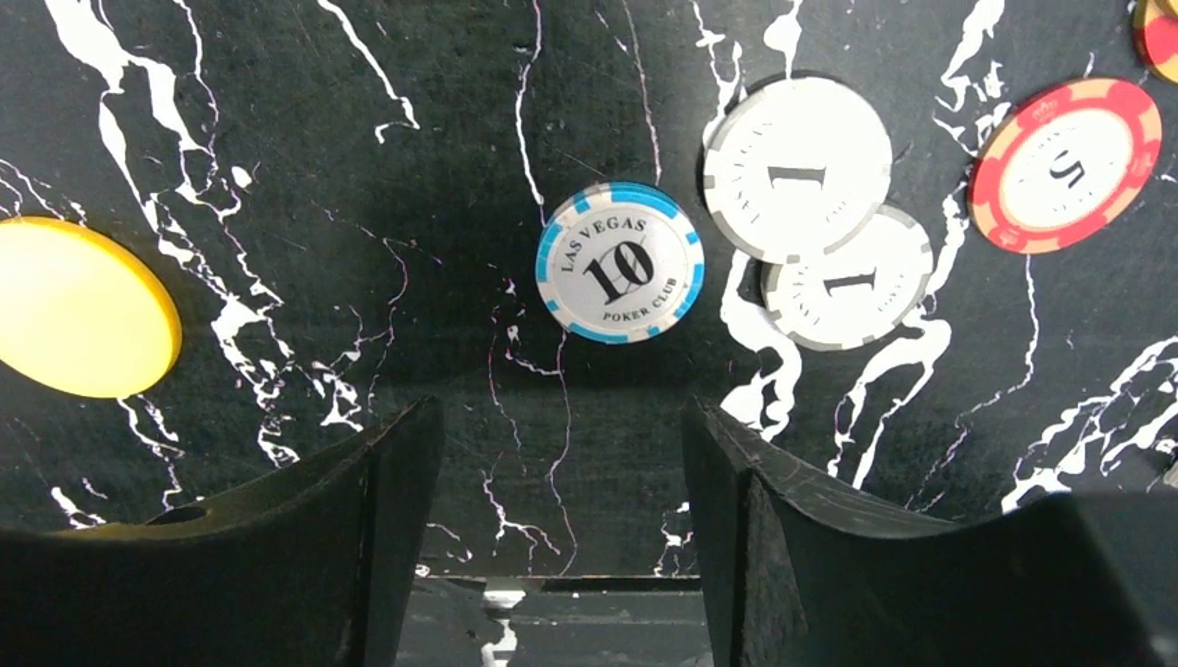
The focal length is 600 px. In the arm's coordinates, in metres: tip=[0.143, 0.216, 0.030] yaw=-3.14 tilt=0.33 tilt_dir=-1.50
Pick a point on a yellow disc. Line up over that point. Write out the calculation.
Yellow disc: at (88, 309)
Going straight down, the gripper lands at: (562, 366)
Gap right in the image ≈ -0.118 m
Gap up in the image ≈ 0.021 m
Image right, in the arm's axes = (cos(yaw), sin(yaw)) = (cos(-3.14), sin(-3.14)) = (-1.000, -0.002)
Image up, in the arm's axes = (-sin(yaw), cos(yaw)) = (0.002, -1.000)
Move = gap right * image right + gap up * image up = -0.118 * (-1.000, -0.002) + 0.021 * (0.002, -1.000) = (0.118, -0.021) m
Target = tip + move = (0.143, 0.216) + (0.118, -0.021) = (0.261, 0.195) m
Distance to move = sqrt(0.118^2 + (-0.021)^2) = 0.120 m
Lined up before moving (within 0.02 m)? 0.120 >= 0.02, so no
